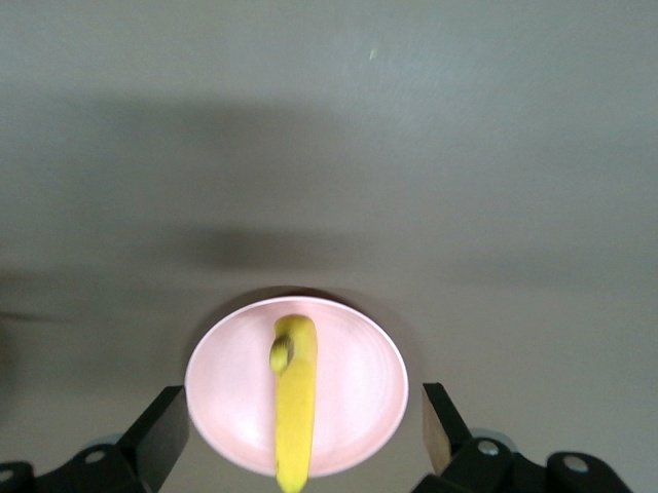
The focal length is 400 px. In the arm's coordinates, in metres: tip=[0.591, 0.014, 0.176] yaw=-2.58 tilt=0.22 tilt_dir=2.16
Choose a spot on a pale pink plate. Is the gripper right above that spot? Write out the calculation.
Pale pink plate: at (362, 390)
Spot straight below the gripper: (314, 249)
Error right in the image ≈ 0.041 m
Error up in the image ≈ -0.139 m
Image right, in the arm's axes = (cos(yaw), sin(yaw)) = (cos(-2.58), sin(-2.58)) = (-0.846, -0.533)
Image up, in the arm's axes = (-sin(yaw), cos(yaw)) = (0.533, -0.846)
Move = error right × image right + error up × image up = 0.041 × (-0.846, -0.533) + (-0.139) × (0.533, -0.846) = (-0.109, 0.096) m
Goal = tip + move = (0.591, 0.014) + (-0.109, 0.096) = (0.482, 0.110) m
Length of the move = √((-0.109)² + 0.096²) = 0.145 m
Lined up (within 0.02 m)? 0.145 ≥ 0.02, so no
